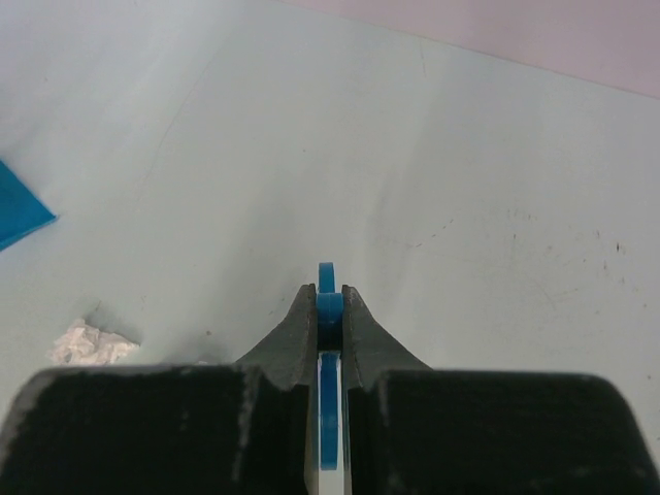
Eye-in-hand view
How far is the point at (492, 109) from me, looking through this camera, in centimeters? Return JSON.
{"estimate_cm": 48.6}
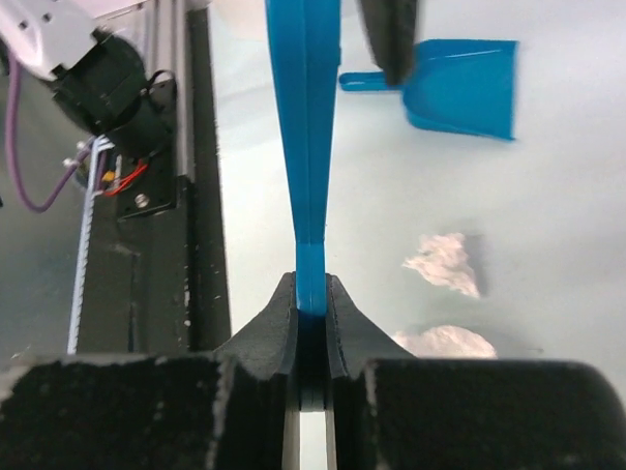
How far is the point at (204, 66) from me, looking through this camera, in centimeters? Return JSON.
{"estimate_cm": 55.2}
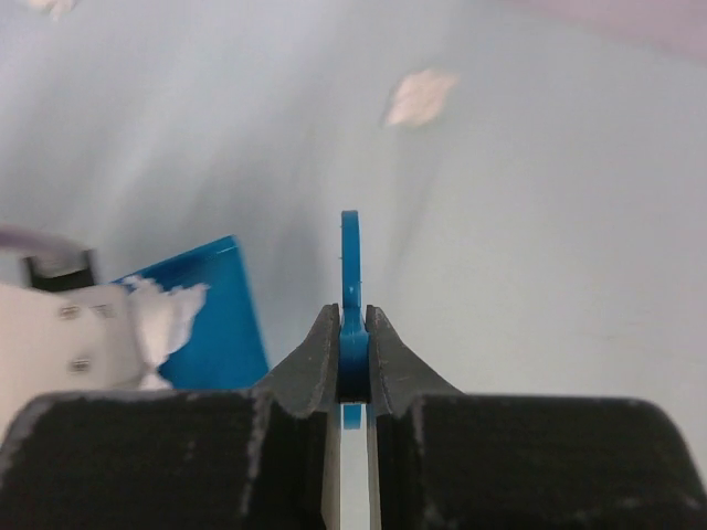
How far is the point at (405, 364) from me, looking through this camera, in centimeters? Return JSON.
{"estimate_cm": 9.3}
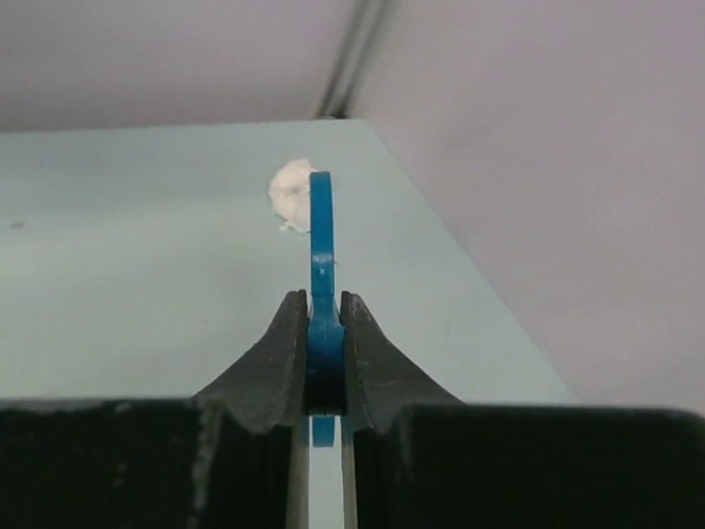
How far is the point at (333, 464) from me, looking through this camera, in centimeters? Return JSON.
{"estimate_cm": 35.1}
